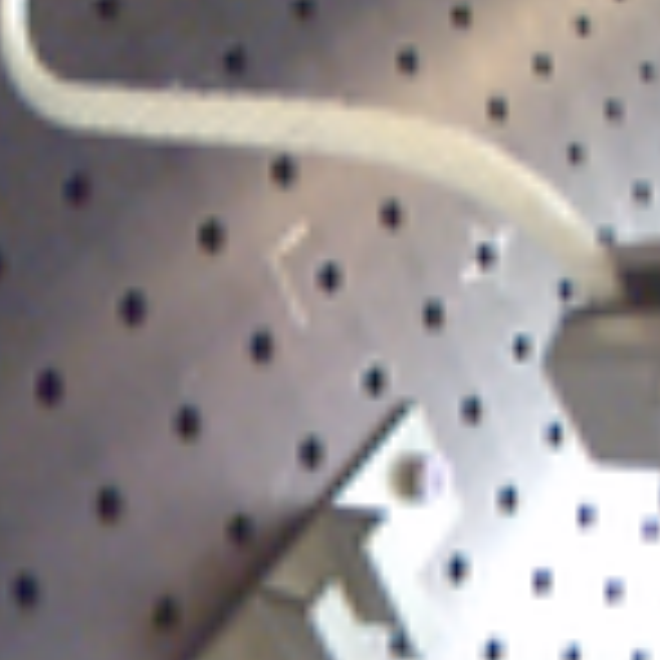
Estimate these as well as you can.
point (248, 58) depth value: 238 mm
point (4, 257) depth value: 203 mm
point (537, 284) depth value: 291 mm
point (366, 4) depth value: 259 mm
point (519, 601) depth value: 283 mm
point (103, 357) depth value: 215 mm
point (366, 4)–point (248, 58) distance: 40 mm
